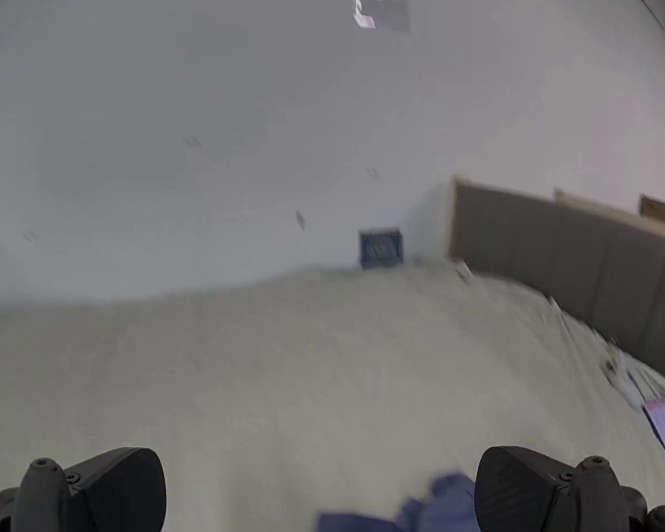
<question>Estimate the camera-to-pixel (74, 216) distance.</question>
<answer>About 32.3 in.</answer>
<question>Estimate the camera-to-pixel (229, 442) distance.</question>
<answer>About 15.8 in.</answer>
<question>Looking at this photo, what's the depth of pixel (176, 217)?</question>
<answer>About 37.2 in.</answer>
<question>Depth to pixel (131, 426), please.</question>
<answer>About 15.9 in.</answer>
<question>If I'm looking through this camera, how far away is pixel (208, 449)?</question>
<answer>About 15.1 in.</answer>
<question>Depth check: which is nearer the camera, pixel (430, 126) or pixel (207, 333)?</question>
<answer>Pixel (207, 333).</answer>
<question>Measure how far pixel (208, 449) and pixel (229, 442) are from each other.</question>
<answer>About 1.3 in.</answer>
